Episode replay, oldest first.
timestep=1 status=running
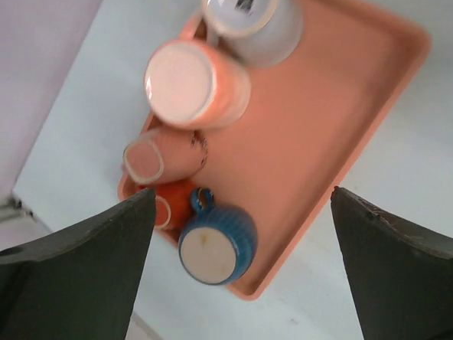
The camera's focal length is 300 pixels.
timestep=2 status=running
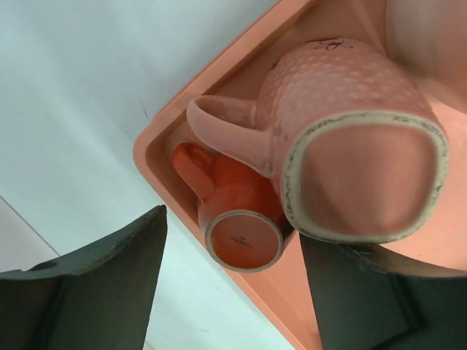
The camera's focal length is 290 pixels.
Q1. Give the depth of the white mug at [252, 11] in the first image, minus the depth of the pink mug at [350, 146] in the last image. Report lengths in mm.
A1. 166 mm.

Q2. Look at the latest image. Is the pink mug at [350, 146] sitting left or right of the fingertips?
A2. Right.

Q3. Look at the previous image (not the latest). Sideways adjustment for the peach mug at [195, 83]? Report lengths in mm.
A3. Left 43 mm.

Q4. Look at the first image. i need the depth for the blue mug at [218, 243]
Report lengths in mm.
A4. 302 mm.

